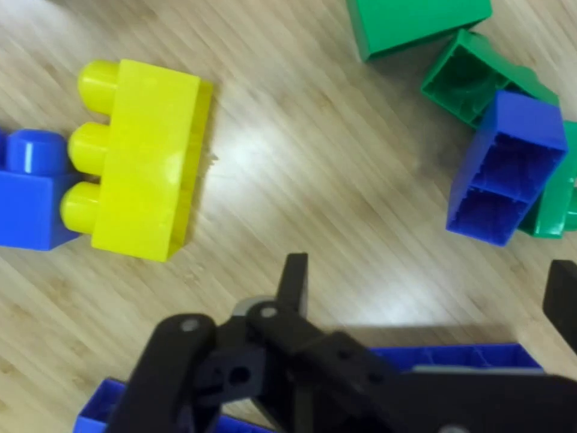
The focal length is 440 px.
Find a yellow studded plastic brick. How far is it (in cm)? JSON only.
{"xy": [141, 151], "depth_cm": 21.8}
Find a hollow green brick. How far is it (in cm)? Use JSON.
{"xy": [472, 73], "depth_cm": 23.4}
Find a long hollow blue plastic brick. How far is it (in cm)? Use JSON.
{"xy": [480, 355], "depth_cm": 27.0}
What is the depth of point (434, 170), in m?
0.261
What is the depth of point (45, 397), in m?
0.275
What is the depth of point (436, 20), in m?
0.215
